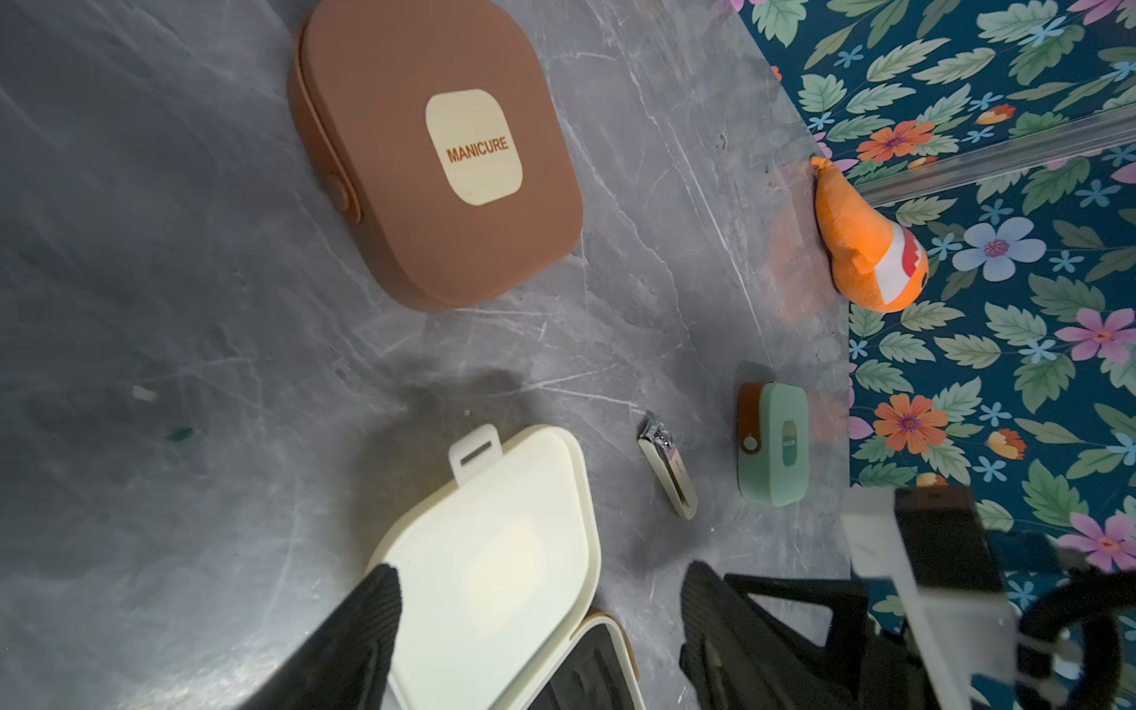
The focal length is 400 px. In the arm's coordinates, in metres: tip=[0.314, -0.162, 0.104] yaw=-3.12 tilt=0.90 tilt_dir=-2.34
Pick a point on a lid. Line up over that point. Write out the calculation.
Lid: at (423, 77)
Where the gripper would land: (424, 522)
Gap right in the image ≈ -0.012 m
Gap up in the image ≈ 0.153 m
Image right, in the arm's axes = (cos(yaw), sin(yaw)) = (cos(-3.12), sin(-3.12)) = (-1.000, -0.022)
Image up, in the arm's axes = (-sin(yaw), cos(yaw)) = (0.022, -1.000)
Move = gap right × image right + gap up × image up = -0.012 × (-1.000, -0.022) + 0.153 × (0.022, -1.000) = (0.015, -0.153) m
New position = tip + move = (0.314, -0.162) + (0.015, -0.153) = (0.329, -0.315) m
Length of the move = √(0.015² + (-0.153)²) = 0.154 m
Lined up before the move (within 0.02 m)? 0.154 ≥ 0.02, so no
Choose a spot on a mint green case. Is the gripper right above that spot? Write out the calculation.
Mint green case: at (775, 469)
Where the gripper would land: (424, 522)
Gap right in the image ≈ 0.329 m
Gap up in the image ≈ -0.014 m, ignoring height (the point only appears above the landing spot because of the viewpoint)
Image right, in the arm's axes = (cos(yaw), sin(yaw)) = (cos(-3.12), sin(-3.12)) = (-1.000, -0.022)
Image up, in the arm's axes = (-sin(yaw), cos(yaw)) = (0.022, -1.000)
Move = gap right × image right + gap up × image up = 0.329 × (-1.000, -0.022) + (-0.014) × (0.022, -1.000) = (-0.329, 0.007) m
New position = tip + move = (0.314, -0.162) + (-0.329, 0.007) = (-0.015, -0.155) m
Length of the move = √((-0.329)² + 0.007²) = 0.329 m
Lined up (within 0.02 m)? 0.329 ≥ 0.02, so no
